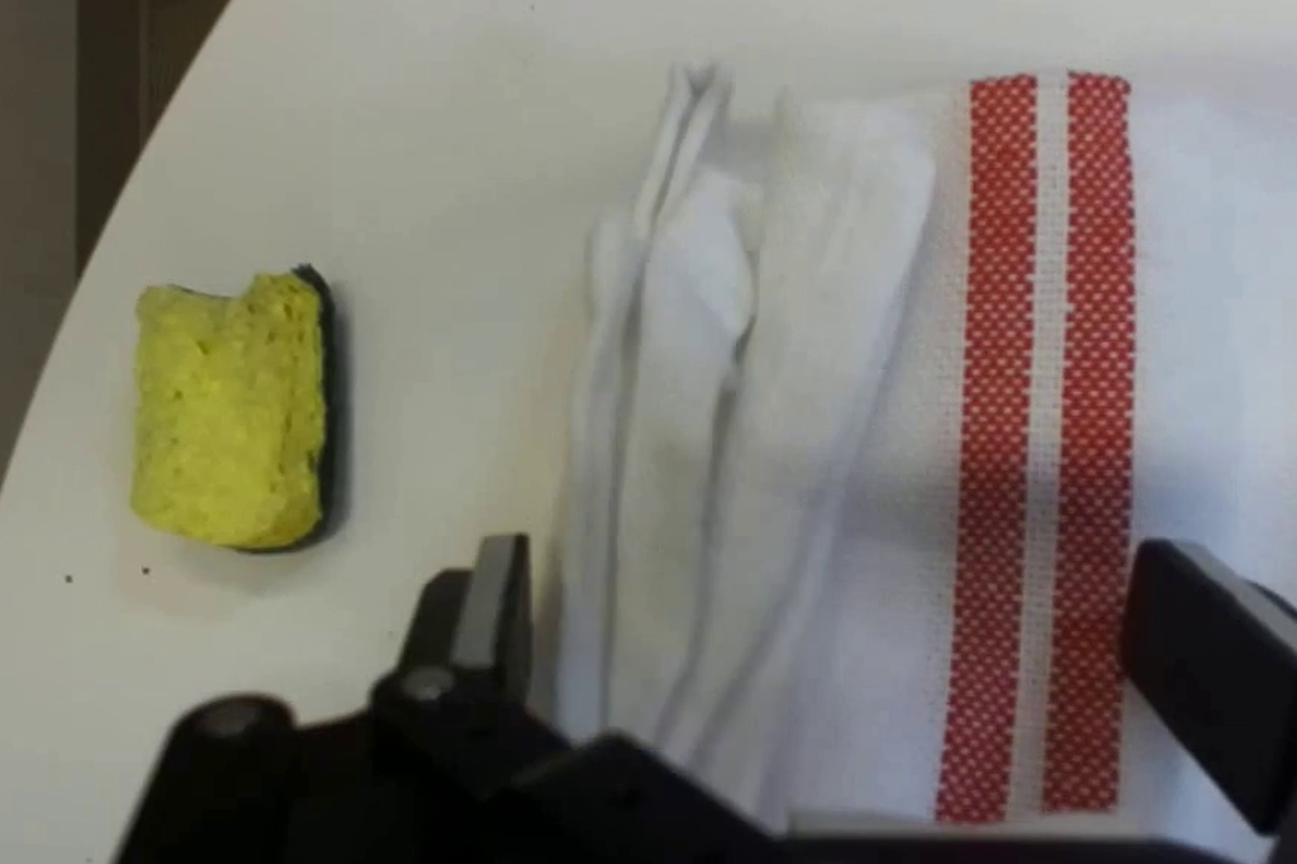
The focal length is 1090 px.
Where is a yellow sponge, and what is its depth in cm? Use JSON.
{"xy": [230, 416], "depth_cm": 27.5}
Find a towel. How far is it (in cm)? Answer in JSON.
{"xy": [1049, 364], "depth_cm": 17.5}
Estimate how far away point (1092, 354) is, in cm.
17.4
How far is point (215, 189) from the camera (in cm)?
30.9
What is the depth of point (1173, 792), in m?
0.168
